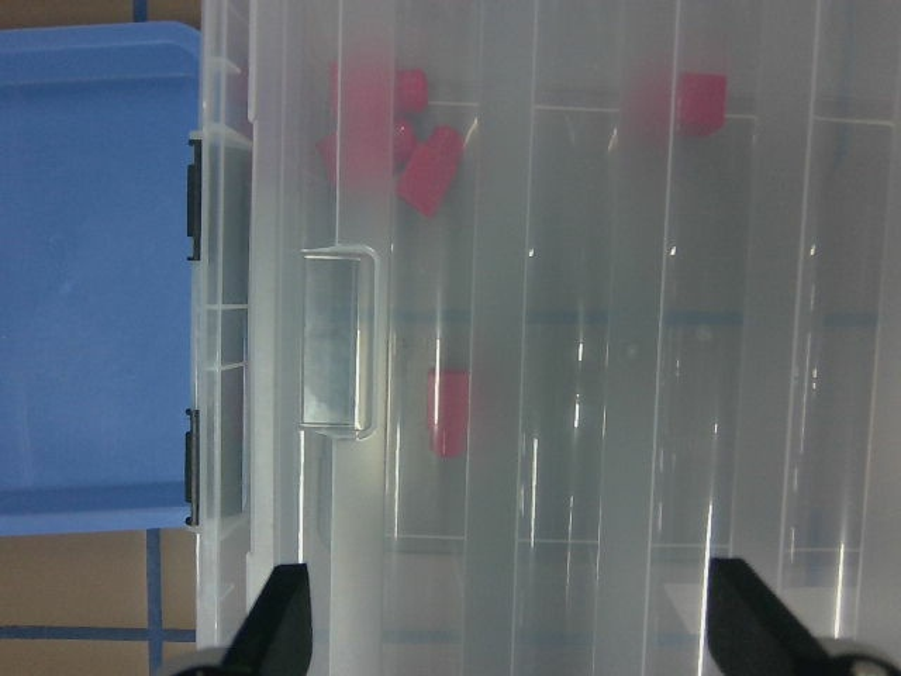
1. To line the hand up with the red block at (424, 183), how far left or right, and how far up or down (millimeters)? Use a full sentence.
The horizontal and vertical correction to target the red block at (424, 183) is 26 millimeters left and 114 millimeters up.
2. Can you tell how far the red block at (424, 183) is from the camera (millimeters)? Use a full sentence.
From where the picture was taken, the red block at (424, 183) is about 301 millimeters away.
